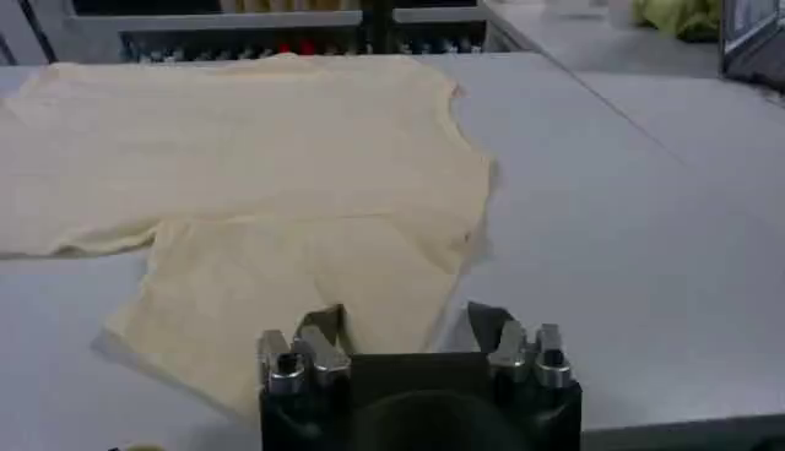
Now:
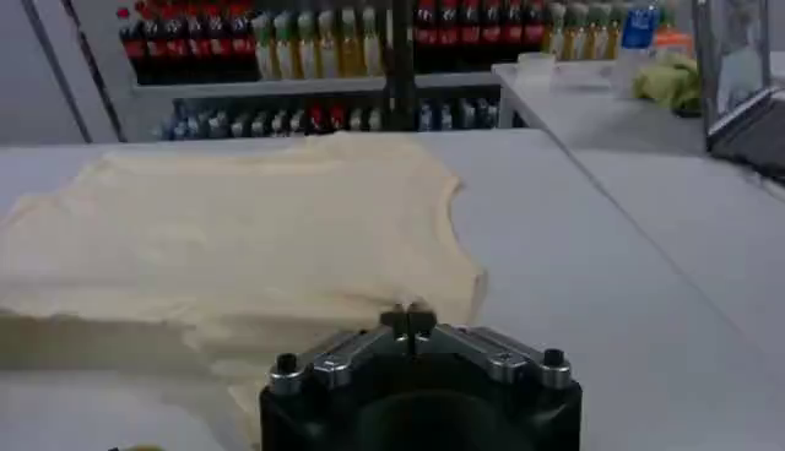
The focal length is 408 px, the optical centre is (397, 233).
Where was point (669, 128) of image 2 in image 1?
[674, 52]
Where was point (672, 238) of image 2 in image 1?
[697, 155]
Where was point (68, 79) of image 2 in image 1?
out of view
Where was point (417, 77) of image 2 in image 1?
[396, 10]
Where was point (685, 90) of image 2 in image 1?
[689, 14]
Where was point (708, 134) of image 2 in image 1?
[725, 52]
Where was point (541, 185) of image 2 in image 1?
[546, 105]
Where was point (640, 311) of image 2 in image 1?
[676, 228]
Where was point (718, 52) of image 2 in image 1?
out of view
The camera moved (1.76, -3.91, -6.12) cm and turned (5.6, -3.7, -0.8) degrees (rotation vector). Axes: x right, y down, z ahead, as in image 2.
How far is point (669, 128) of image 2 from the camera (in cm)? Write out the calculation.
In image 1: (674, 52)
Lens distortion: small
Corrected for the turn = (674, 52) rotated by (-5.6, 3.7, 0.8) degrees = (705, 95)
Disparity in x = 705 - 669 = 36 px
Pixels from centre = 705 - 397 = 308 px
Depth = (focal length * move right - pixels from centre * move ahead) / disparity = (408 * 1.76 - 308 * (-6.12)) / 36 = (718.08 - (-1884.96)) / 36 = 2603.04 / 36 = 72.3 cm
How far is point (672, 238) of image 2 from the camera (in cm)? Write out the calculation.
In image 1: (697, 155)
Lens distortion: small
Corrected for the turn = (697, 155) rotated by (-5.6, 3.7, 0.8) degrees = (736, 197)
Disparity in x = 736 - 672 = 64 px
Pixels from centre = 736 - 397 = 339 px
Depth = (focal length * move right - pixels from centre * move ahead) / disparity = (408 * 1.76 - 339 * (-6.12)) / 64 = (718.08 - (-2074.68)) / 64 = 2792.76 / 64 = 43.6 cm
